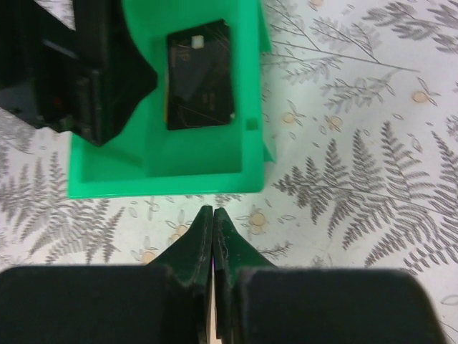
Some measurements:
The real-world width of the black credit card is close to 0.054 m.
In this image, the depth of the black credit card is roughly 0.251 m.
